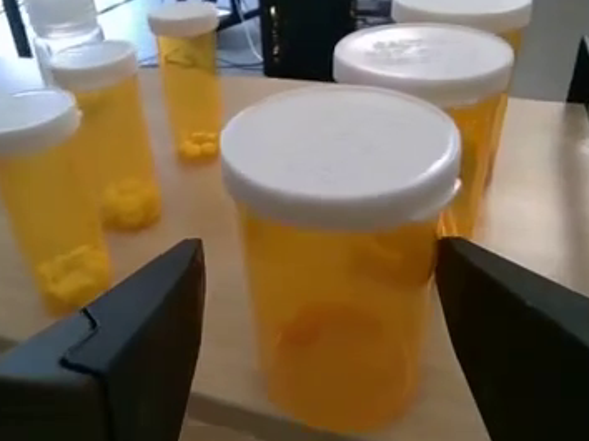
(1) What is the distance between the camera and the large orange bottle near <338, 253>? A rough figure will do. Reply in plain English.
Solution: The depth is 9 cm.
